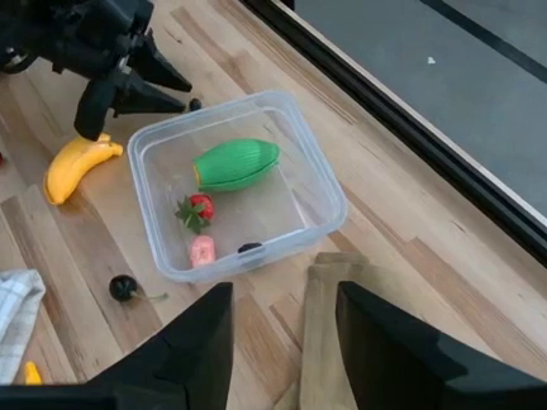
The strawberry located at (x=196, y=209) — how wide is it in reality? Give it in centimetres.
about 3.5 centimetres

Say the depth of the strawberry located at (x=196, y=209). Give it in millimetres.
about 395 millimetres

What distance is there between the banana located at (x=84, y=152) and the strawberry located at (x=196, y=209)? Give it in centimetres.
about 15.6 centimetres

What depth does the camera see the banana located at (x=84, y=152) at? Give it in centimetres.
about 44.9 centimetres

